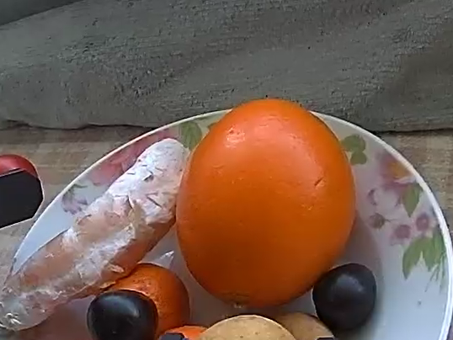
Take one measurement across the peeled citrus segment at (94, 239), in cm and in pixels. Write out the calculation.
True size ≈ 2.8 cm
Edge pixels: (73, 215), (123, 273)
Apparent size = √((123 − 73)² + (273 − 215)²) = 77 px
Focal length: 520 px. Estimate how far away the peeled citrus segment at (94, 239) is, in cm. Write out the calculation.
Distance = focal length × true size ÷ apparent size = 520 × 2.8 ÷ 77 = 18.9 cm
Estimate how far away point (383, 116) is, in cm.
24.4
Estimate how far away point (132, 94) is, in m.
0.282
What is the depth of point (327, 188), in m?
0.168
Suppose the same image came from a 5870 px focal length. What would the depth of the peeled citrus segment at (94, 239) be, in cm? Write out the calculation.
Distance = focal length × true size ÷ apparent size = 5870 × 2.8 ÷ 77 = 213.5 cm
